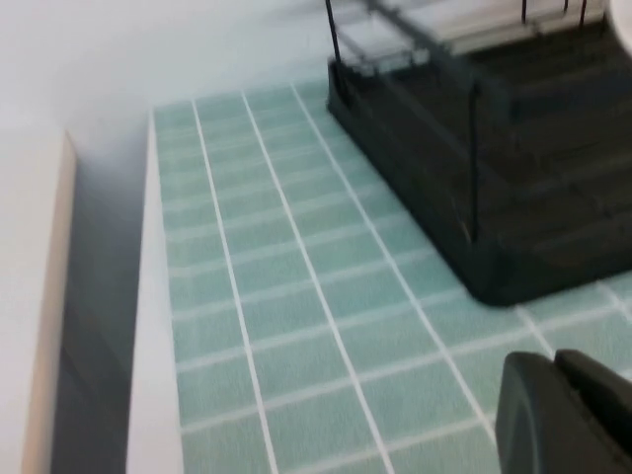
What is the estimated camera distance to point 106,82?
632 mm

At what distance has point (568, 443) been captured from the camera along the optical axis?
0.08m

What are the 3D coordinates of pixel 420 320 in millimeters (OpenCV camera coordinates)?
(61, 46, 357)

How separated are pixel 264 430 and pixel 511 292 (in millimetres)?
162

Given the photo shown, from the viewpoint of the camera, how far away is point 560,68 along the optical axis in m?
0.58

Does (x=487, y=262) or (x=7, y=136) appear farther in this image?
(x=7, y=136)

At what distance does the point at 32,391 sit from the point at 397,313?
0.722 feet

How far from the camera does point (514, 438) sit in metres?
0.10

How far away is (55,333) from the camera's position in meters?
0.43

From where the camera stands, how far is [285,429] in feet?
1.00

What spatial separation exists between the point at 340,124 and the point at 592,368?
484 millimetres

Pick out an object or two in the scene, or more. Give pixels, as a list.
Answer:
- dish rack [494, 197]

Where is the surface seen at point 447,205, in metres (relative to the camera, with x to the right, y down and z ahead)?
(0.086, -0.024, 0.397)

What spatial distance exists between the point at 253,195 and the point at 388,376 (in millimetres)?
217

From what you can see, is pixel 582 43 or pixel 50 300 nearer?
pixel 50 300

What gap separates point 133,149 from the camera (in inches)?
26.72

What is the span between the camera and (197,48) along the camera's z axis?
2.059 ft

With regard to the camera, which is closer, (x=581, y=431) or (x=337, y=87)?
(x=581, y=431)
